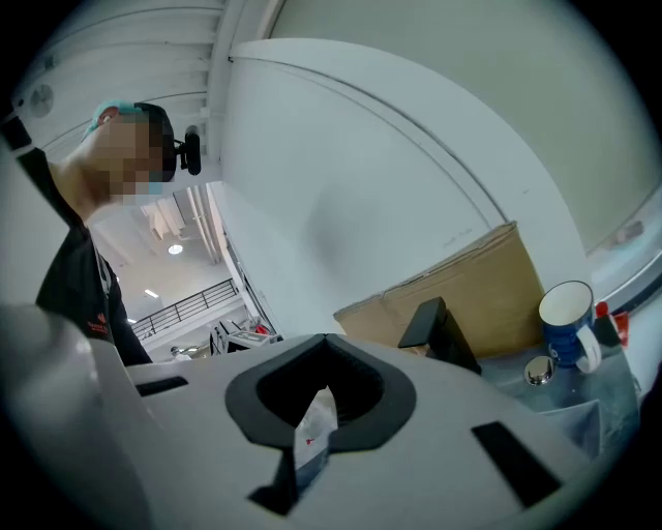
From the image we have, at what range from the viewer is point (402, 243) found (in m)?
0.317

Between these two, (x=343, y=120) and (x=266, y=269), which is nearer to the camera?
(x=343, y=120)

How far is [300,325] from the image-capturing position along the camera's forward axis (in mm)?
1094

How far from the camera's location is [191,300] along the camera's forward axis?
5390mm

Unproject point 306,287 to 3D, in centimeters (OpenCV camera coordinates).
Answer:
(-11.8, 12.7, 76.4)

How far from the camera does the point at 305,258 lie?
0.658 m

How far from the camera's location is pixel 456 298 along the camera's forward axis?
23.6cm

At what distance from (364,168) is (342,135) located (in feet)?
0.354

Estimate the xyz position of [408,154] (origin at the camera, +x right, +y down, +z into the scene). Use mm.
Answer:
(144, -199, 239)

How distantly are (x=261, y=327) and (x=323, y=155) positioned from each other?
4690mm

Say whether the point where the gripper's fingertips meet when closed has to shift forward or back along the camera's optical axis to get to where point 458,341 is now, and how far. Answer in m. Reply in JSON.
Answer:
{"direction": "forward", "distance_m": 0.074}

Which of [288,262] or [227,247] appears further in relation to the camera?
[227,247]

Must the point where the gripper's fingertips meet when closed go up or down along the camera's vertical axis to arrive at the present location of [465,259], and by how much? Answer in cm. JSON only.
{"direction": "up", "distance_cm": 5.7}

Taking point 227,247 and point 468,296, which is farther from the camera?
point 227,247

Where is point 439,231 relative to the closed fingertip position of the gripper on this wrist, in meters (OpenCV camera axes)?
(0.208, -0.109, 0.145)

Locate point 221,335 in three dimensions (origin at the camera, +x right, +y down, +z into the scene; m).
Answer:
(-1.008, 0.690, 1.197)

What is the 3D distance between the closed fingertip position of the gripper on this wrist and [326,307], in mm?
600

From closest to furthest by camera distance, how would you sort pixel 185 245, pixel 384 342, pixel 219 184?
pixel 384 342 < pixel 219 184 < pixel 185 245

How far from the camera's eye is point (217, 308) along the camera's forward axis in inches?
228.94

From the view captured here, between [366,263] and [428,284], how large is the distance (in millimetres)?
174

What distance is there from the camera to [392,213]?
1.018 ft

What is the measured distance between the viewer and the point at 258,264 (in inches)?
54.80

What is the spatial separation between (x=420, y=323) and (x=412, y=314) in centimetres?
16.3

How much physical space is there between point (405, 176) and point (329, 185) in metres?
0.218

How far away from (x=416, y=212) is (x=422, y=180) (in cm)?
6.1

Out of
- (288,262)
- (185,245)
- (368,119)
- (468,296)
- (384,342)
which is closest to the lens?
(468,296)

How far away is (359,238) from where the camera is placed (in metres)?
0.403
